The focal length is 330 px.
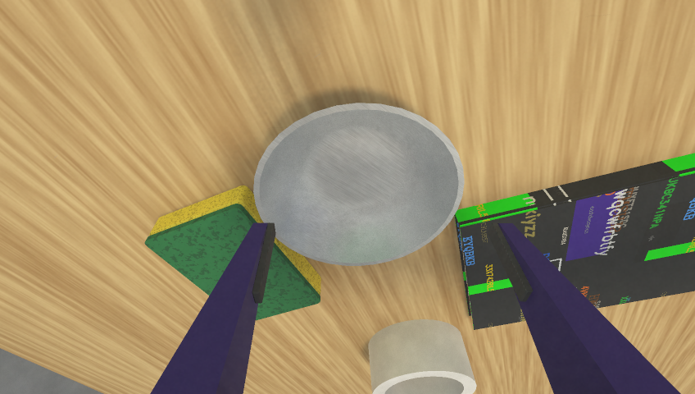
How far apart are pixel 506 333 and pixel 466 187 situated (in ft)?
0.703

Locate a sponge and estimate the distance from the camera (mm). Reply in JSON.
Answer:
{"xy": [215, 242], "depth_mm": 208}

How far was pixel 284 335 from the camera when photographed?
335mm

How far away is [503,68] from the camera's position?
16.7cm

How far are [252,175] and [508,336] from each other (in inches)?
12.42

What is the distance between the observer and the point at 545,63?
6.56 inches

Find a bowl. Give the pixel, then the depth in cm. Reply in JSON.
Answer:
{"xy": [359, 183], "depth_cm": 20.7}

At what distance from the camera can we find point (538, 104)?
0.181 meters

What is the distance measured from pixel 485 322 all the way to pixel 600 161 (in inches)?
6.67

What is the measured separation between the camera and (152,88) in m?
0.168

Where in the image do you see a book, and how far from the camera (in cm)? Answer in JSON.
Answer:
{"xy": [589, 239], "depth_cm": 23.1}

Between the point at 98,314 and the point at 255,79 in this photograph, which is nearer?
the point at 255,79

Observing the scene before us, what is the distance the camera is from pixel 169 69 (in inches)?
6.39

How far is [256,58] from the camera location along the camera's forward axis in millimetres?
160

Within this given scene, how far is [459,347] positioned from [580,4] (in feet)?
0.930

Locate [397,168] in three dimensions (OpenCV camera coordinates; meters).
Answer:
(0.030, -0.017, 0.200)

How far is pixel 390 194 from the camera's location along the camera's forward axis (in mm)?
214

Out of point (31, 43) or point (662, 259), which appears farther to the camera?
point (662, 259)

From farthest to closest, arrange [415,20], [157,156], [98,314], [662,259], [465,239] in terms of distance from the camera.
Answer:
1. [98,314]
2. [662,259]
3. [465,239]
4. [157,156]
5. [415,20]

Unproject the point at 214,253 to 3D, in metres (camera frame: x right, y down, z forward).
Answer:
(-0.086, 0.036, 0.215)
